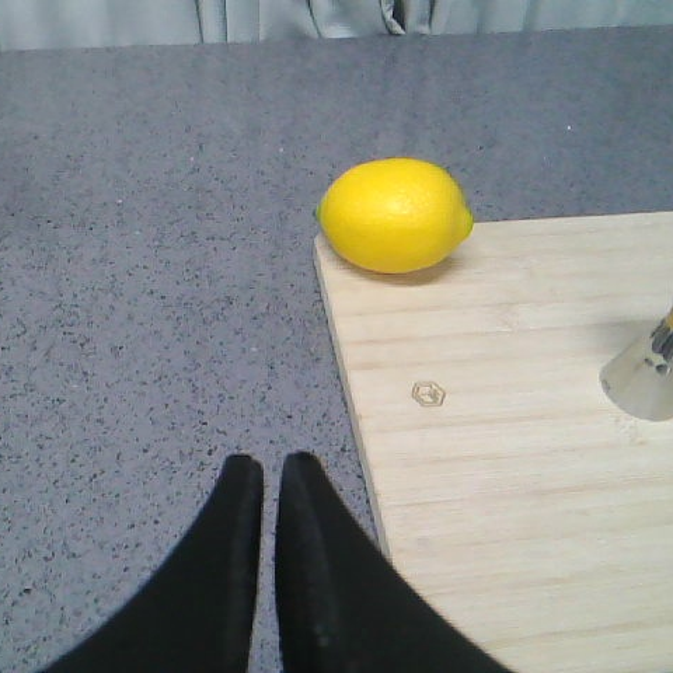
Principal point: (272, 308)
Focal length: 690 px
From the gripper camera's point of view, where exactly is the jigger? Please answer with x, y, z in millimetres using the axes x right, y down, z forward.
[186, 35, 348]

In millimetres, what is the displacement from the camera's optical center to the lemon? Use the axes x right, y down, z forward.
[67, -52, 382]

